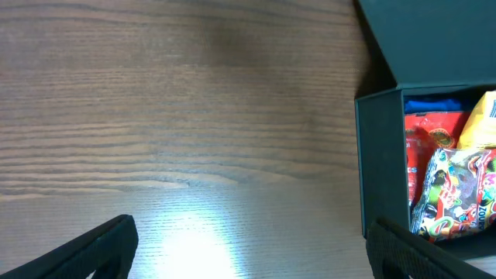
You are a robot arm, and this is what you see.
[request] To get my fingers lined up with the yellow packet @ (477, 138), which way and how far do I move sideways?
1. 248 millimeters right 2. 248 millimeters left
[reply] 1
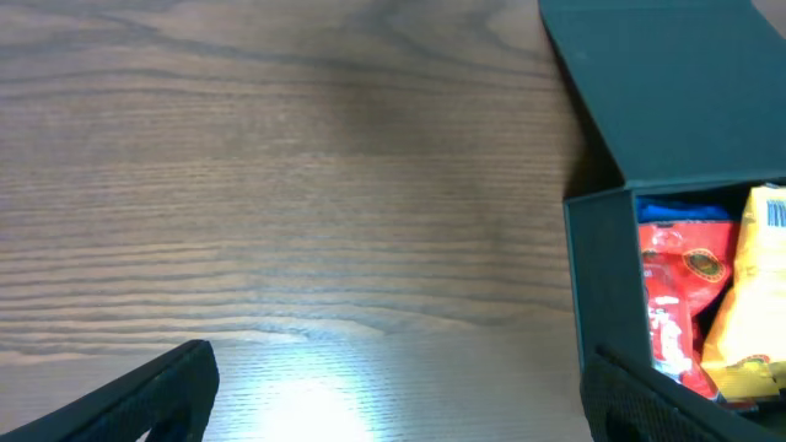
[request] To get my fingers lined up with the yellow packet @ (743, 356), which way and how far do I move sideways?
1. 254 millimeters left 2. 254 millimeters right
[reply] 2
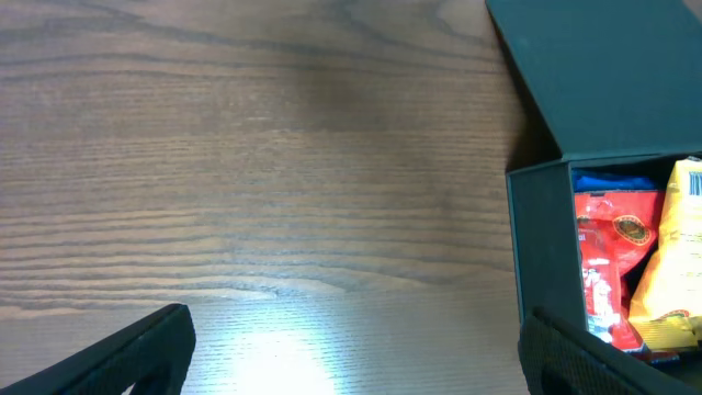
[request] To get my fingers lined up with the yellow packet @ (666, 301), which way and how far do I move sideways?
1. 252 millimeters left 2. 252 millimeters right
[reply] 2
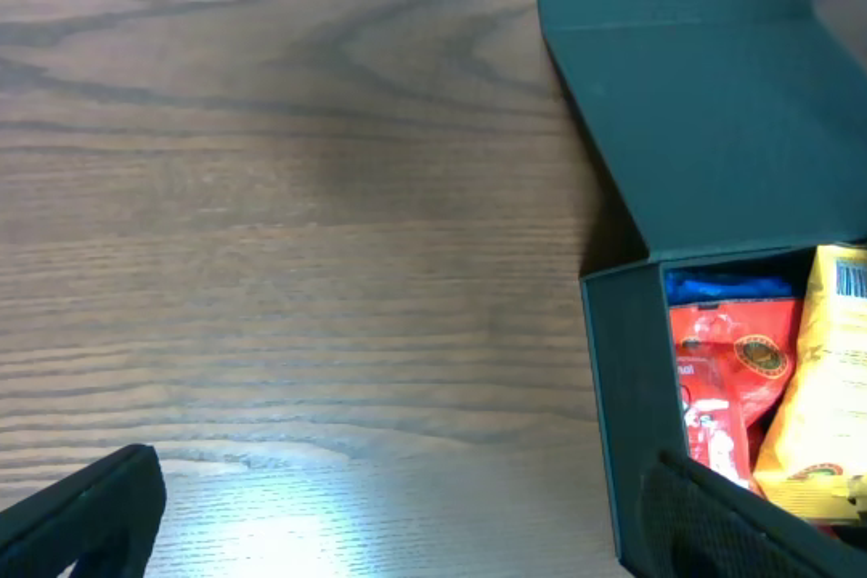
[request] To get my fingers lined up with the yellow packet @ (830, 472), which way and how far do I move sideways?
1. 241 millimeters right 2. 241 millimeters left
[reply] 1
